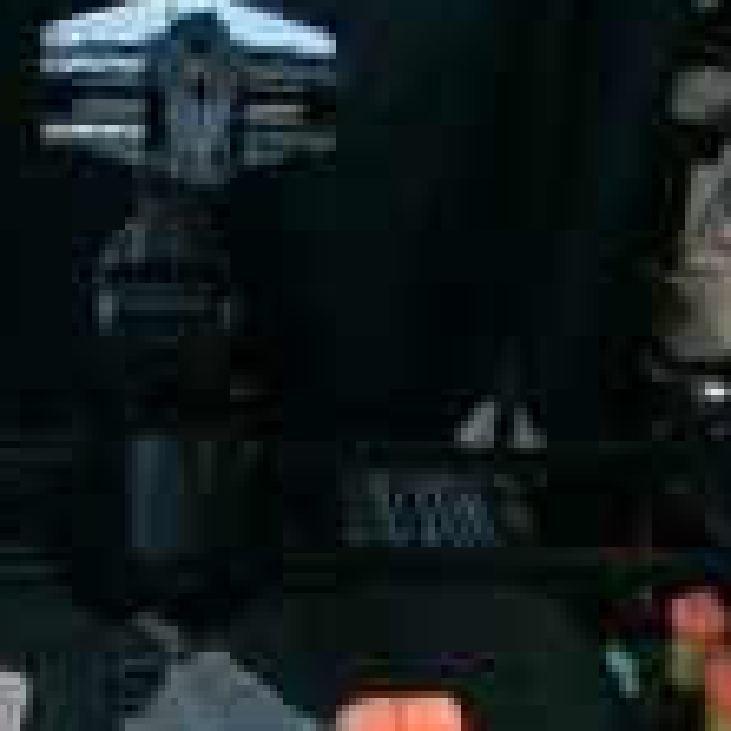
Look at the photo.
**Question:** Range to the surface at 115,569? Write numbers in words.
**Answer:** Seventy-six centimetres.

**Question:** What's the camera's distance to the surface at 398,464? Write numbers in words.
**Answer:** One hundred centimetres.

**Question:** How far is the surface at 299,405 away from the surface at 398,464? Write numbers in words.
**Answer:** Eleven centimetres.

